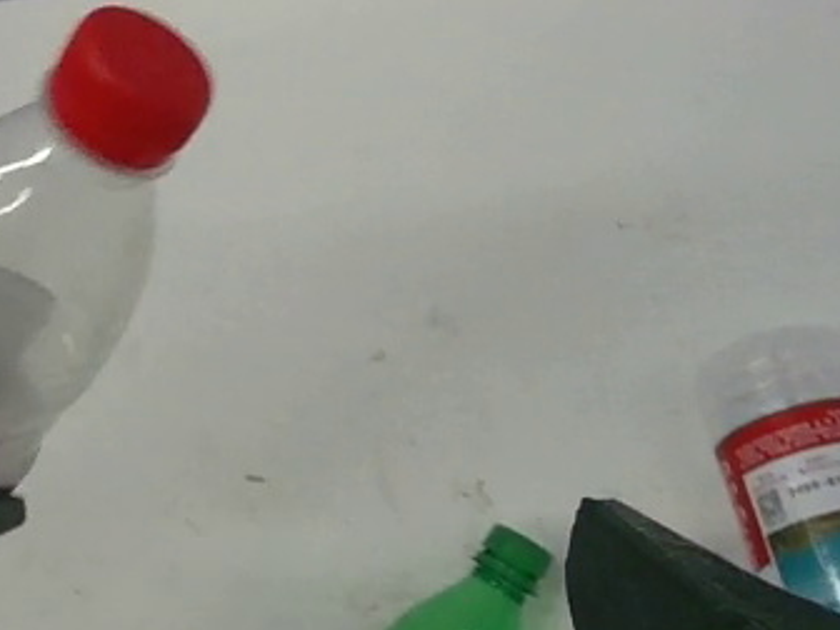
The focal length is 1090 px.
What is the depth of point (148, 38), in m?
0.215
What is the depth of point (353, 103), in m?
0.644
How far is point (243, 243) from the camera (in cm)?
64.6
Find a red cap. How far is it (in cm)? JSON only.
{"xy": [131, 76], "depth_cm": 20.9}
